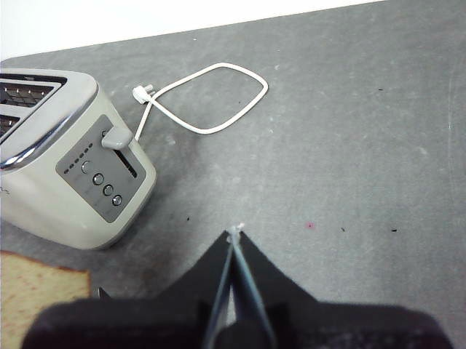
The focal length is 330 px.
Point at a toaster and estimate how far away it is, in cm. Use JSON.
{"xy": [78, 177], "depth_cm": 34.8}
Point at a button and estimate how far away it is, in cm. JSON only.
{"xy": [97, 179], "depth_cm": 37.0}
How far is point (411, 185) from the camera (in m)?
0.391
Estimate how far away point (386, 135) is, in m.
0.447
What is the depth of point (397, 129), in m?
0.448
